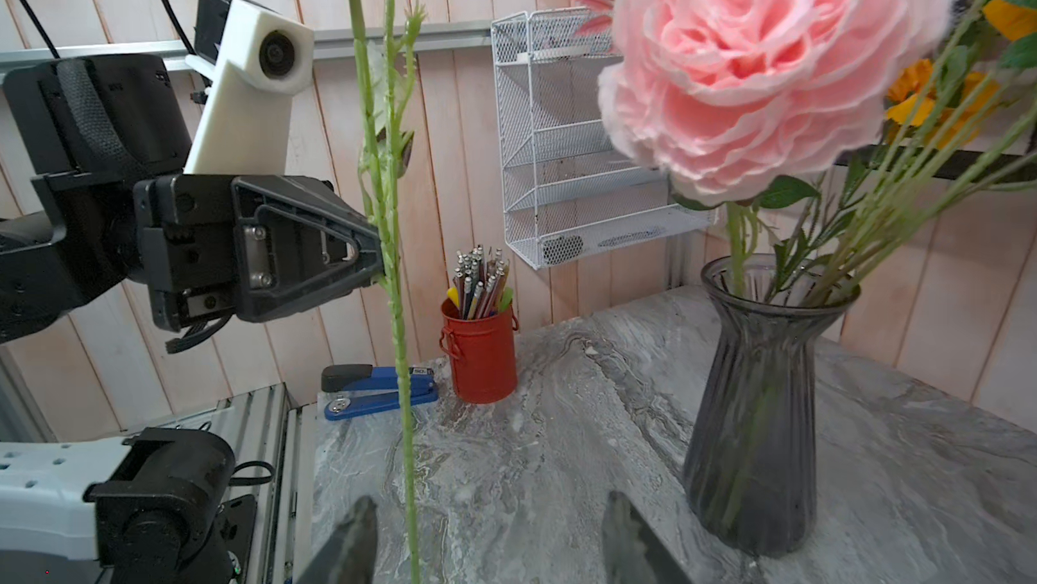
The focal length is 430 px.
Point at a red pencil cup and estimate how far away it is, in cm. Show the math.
Position in the image: (477, 341)
Opposite edges: (478, 319), (478, 403)
Size in pixels = 403 - 319 = 84 px
Physical size: about 11.3 cm
Depth = focal length * physical size / size in pixels = 430 * 11.3 / 84 = 57.8 cm
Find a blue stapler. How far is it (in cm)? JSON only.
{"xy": [362, 387], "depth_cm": 56.4}
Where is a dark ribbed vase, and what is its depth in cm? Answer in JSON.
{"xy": [747, 475], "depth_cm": 33.3}
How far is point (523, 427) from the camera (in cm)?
52.0
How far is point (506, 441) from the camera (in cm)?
50.2
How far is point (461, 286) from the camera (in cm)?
50.9
